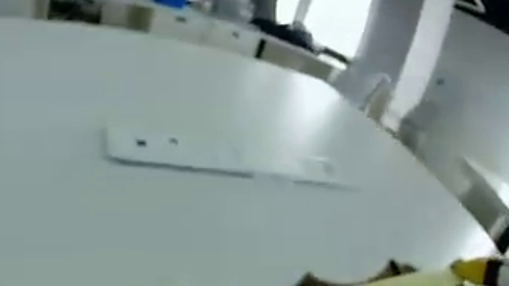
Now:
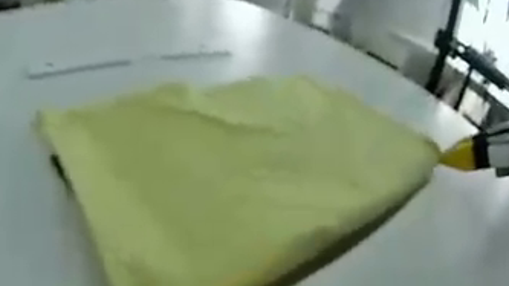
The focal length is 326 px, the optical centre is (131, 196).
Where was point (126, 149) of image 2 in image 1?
out of view
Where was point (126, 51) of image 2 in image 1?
[242, 150]
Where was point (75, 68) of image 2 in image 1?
[176, 163]
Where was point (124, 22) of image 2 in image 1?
[231, 92]
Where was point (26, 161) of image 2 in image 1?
out of view
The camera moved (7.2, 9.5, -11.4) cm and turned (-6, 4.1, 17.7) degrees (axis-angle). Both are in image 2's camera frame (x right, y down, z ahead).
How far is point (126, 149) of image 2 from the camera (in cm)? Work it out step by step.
Match in image 1: out of view, so can't triangulate
Depth by eye ≈ 23.3 cm
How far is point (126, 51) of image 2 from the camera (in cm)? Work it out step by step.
Match in image 1: (242, 150)
Lens distortion: too large to triangulate
Depth by eye ≈ 41.9 cm
